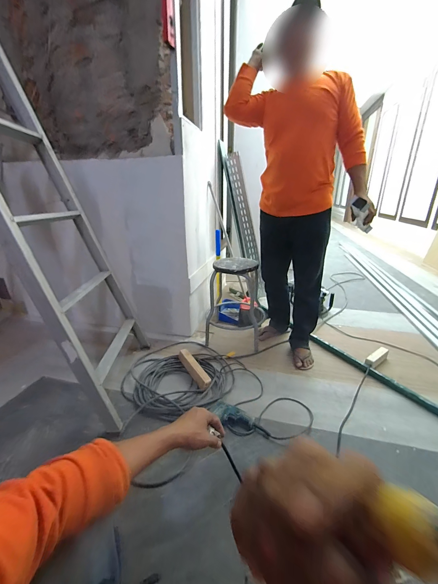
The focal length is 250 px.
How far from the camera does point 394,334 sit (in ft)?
5.115

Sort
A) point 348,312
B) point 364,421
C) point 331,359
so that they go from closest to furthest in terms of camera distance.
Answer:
point 364,421, point 331,359, point 348,312

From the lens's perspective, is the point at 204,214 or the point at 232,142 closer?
the point at 204,214

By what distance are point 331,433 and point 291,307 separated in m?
0.730

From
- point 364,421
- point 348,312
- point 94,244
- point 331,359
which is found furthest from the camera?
point 348,312

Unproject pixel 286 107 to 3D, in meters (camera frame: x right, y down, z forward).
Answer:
(0.279, -0.765, 1.043)

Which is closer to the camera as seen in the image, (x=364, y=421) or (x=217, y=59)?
(x=364, y=421)

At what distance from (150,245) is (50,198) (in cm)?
63.4

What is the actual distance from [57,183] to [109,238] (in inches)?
17.47

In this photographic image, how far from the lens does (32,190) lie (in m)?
1.598

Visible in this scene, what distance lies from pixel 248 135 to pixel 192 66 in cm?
123.7

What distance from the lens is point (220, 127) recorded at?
1.818m

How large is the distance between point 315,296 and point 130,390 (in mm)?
1025

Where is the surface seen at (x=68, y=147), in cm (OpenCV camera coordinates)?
(-86.0, -82.7, 143.8)

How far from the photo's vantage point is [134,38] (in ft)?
4.116

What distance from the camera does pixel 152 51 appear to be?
4.073 feet

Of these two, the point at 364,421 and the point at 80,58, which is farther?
the point at 80,58

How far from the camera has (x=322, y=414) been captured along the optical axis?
1.064m

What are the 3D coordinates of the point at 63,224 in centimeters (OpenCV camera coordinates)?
(-90.8, -39.7, 147.2)

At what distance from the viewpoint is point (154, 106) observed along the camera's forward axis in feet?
4.156

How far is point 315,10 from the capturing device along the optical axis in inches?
39.05

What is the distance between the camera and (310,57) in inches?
42.52

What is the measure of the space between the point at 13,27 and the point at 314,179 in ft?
5.548
